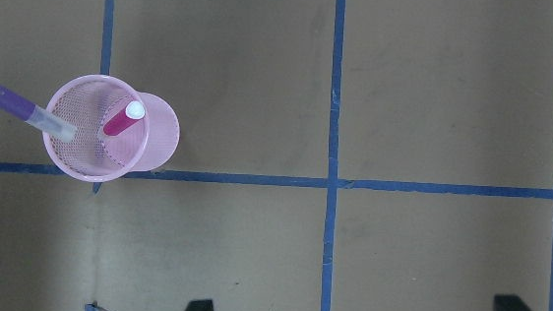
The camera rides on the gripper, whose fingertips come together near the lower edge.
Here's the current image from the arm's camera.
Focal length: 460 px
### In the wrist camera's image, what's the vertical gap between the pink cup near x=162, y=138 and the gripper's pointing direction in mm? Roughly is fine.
32 mm up

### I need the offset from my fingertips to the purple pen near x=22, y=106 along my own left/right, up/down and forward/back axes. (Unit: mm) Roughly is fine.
222 mm to the left; 65 mm up; 171 mm forward

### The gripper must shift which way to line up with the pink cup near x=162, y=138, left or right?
left

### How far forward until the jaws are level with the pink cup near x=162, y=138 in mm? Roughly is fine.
roughly 276 mm

